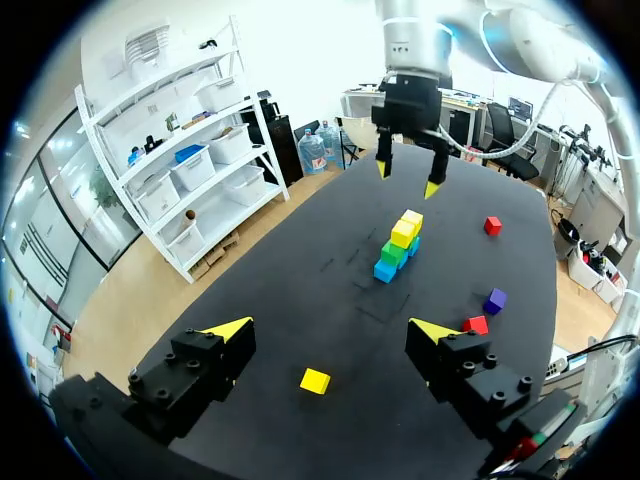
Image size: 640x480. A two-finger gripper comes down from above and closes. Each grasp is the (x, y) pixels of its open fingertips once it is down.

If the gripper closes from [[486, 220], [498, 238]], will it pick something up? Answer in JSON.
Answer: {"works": true}

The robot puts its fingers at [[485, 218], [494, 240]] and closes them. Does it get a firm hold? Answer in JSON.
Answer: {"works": true}

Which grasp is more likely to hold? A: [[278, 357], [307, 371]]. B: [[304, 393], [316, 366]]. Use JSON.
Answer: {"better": "B", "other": "finger_hits_object"}

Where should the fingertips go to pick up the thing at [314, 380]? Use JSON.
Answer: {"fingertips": [[300, 376], [334, 387]]}

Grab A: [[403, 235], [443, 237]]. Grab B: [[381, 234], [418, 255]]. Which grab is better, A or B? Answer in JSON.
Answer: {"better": "B", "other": "finger_hits_object"}

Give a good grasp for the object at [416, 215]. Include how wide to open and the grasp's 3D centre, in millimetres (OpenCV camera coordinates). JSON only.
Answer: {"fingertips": [[386, 232], [420, 249]], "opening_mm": 69, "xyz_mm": [124, -7, 343]}

